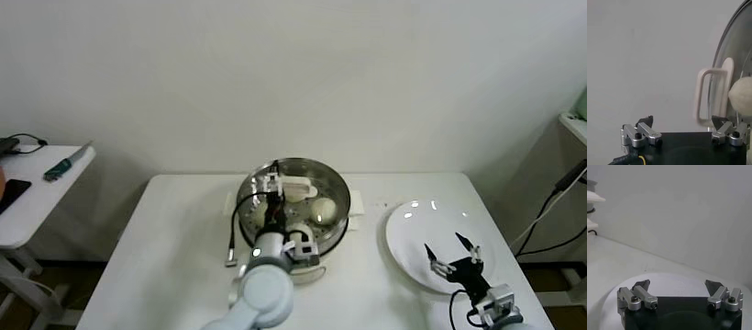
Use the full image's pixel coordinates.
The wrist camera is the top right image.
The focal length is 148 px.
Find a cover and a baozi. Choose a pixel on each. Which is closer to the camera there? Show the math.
Cover: at (727, 41), depth ≈ 30.7 cm
Baozi: at (746, 95), depth ≈ 27.4 cm
Comparison: 27.4 < 30.7
Closer: baozi
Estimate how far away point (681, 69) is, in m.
0.527
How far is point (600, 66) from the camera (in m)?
0.506
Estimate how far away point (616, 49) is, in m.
0.508
